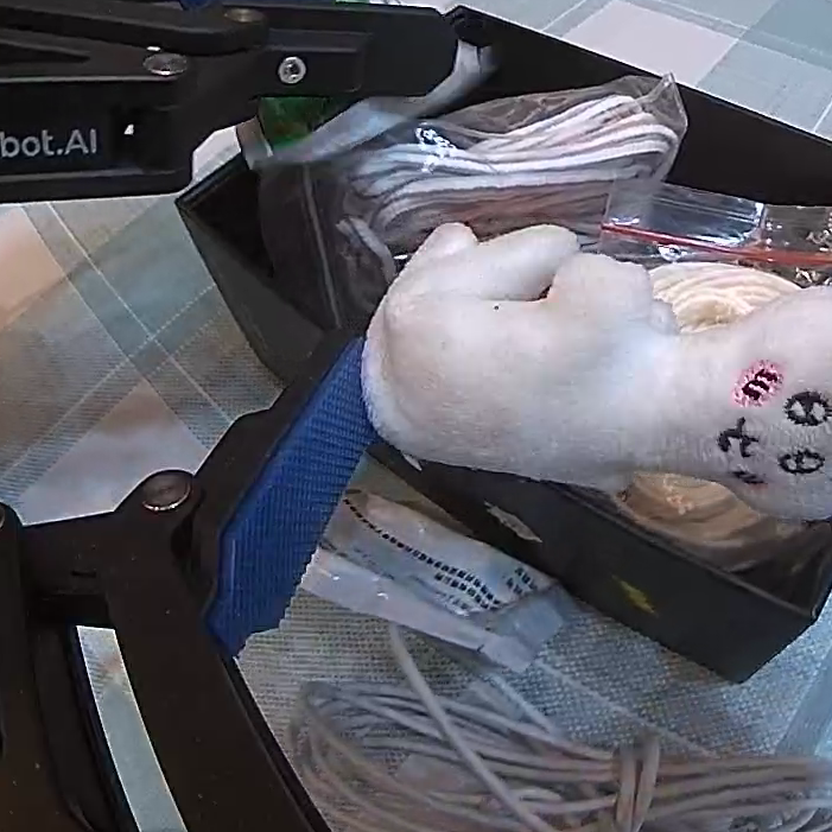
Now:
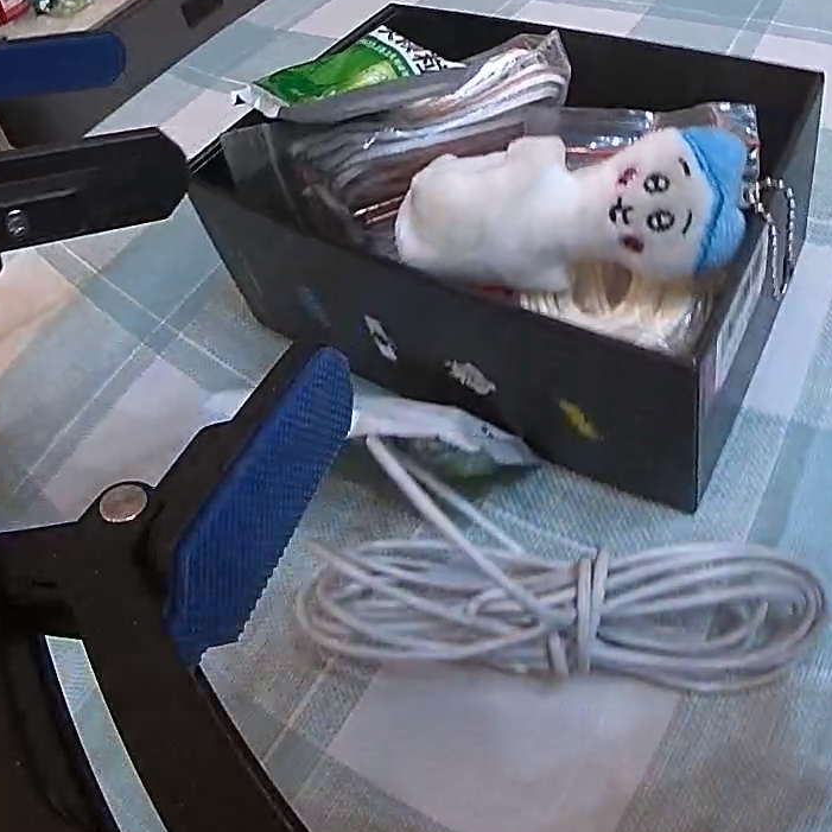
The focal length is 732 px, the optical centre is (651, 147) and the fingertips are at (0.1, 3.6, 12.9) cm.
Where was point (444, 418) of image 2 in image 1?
[473, 553]
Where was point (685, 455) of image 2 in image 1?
[762, 657]
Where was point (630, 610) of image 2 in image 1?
[678, 816]
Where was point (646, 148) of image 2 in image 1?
[797, 339]
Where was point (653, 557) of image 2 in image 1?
[706, 765]
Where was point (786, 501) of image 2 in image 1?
out of view
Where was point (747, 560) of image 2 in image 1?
[804, 779]
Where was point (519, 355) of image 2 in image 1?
[575, 530]
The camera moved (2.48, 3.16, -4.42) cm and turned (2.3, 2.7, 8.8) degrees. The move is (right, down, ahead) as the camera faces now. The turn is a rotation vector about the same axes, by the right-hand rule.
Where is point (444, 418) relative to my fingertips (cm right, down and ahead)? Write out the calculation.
In image 1: (473, 553)
Lens distortion: too large to triangulate
Estimated depth ≈ 17.9 cm
Right of the camera ≈ -5.5 cm
Down from the camera ≈ 7.2 cm
From the fingertips = (right, down, depth) − fingertips = (-5.5, 7.2, 17.9) − (0.1, 3.6, 12.9) = (-5.6, 3.6, 5.0) cm
Between the fingers? no
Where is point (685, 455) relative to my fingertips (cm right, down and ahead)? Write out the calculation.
In image 1: (762, 657)
Lens distortion: too large to triangulate
Estimated depth ≈ 16.3 cm
Right of the camera ≈ 0.8 cm
Down from the camera ≈ 7.3 cm
From the fingertips = (right, down, depth) − fingertips = (0.8, 7.3, 16.3) − (0.1, 3.6, 12.9) = (0.7, 3.7, 3.4) cm
Between the fingers? no
